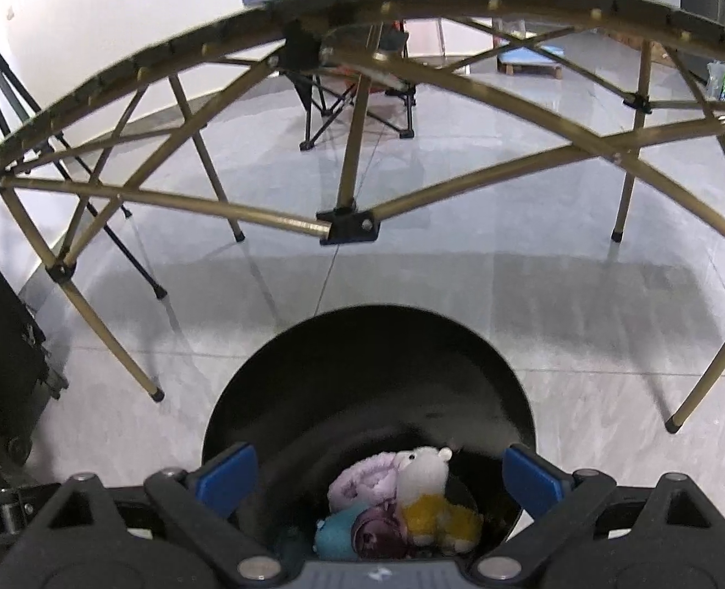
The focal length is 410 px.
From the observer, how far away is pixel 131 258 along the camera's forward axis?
0.77 m

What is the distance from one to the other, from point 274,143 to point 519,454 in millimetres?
1384

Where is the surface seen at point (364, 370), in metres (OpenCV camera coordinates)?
(0.002, 0.067, 0.355)

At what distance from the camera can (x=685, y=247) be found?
2.203 ft

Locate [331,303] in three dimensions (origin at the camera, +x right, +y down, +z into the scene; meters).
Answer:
(-0.054, 0.015, 0.712)

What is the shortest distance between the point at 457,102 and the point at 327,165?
1.980ft

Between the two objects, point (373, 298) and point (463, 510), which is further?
point (373, 298)

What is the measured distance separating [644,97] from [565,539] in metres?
0.70

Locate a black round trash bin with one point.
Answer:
(369, 350)

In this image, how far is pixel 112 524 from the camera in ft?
0.19

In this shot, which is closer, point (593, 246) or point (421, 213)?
point (593, 246)

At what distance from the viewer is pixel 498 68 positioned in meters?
1.59

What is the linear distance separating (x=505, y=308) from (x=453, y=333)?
388mm

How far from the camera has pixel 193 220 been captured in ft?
3.43

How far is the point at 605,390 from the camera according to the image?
49.7 centimetres

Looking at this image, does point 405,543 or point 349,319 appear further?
point 405,543

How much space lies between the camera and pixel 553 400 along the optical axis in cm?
50.5

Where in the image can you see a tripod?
[6,85]

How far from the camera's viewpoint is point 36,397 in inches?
27.56

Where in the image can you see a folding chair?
[309, 122]

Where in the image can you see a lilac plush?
(363, 485)
